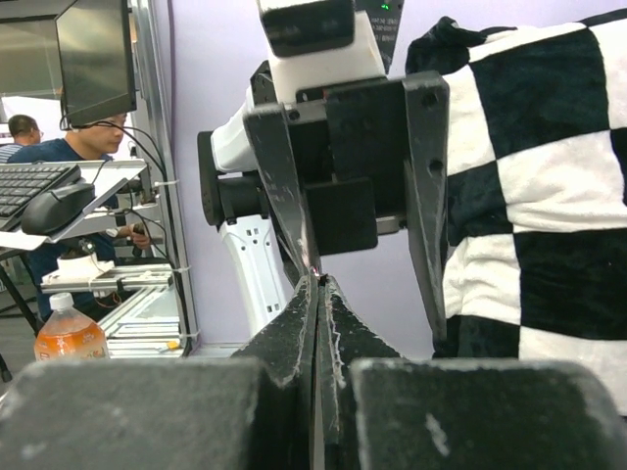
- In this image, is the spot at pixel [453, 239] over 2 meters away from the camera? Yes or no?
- No
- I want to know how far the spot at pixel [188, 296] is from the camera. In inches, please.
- Approx. 34.1 inches
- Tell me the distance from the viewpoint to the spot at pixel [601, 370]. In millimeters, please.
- Approx. 557 millimeters
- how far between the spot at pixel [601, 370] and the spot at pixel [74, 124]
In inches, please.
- Approx. 37.7 inches
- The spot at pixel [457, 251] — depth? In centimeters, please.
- Approx. 69.1 centimeters
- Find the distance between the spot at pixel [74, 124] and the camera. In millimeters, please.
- Approx. 804 millimeters
